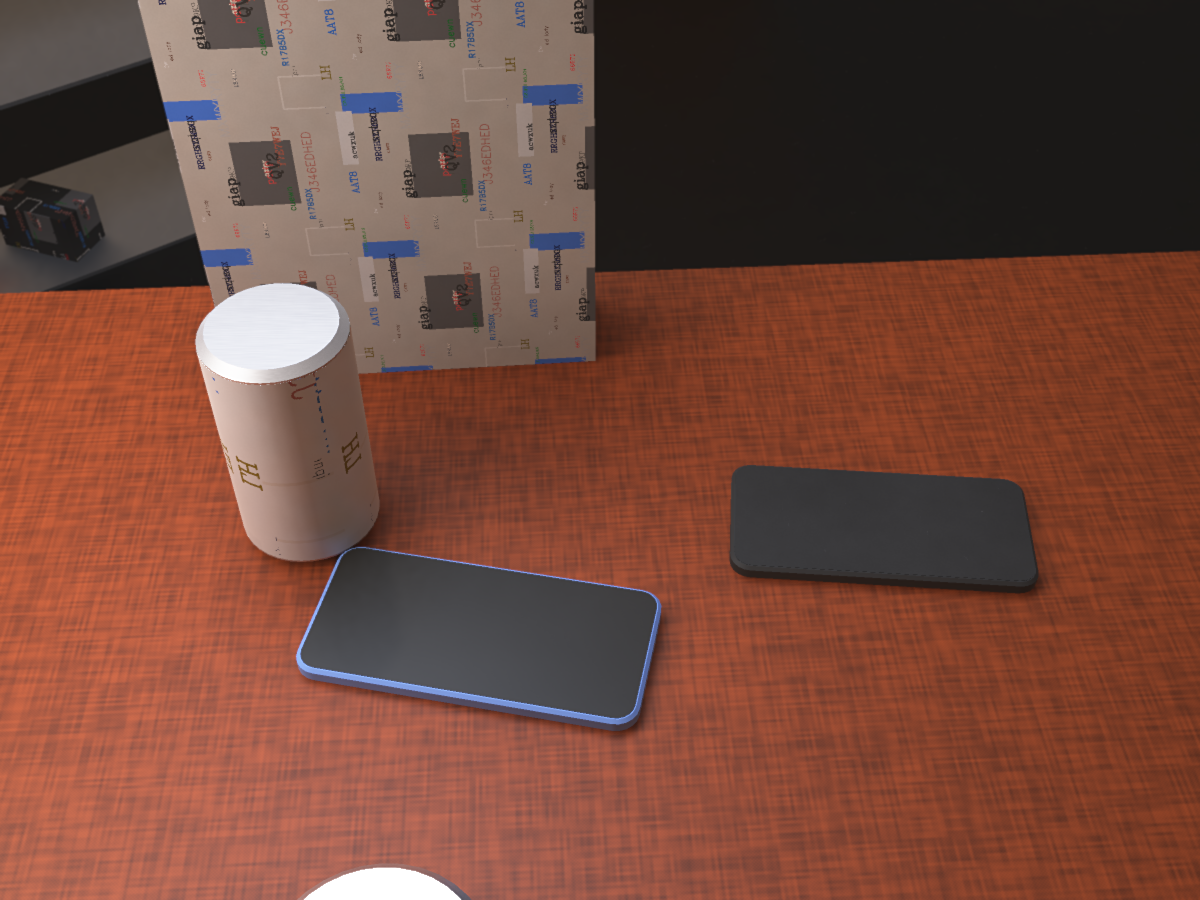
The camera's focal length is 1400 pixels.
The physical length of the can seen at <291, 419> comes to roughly 132 millimeters.
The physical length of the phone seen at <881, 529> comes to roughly 144 millimeters.
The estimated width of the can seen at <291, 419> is 64 millimeters.
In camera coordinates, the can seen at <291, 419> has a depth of 600 millimeters.
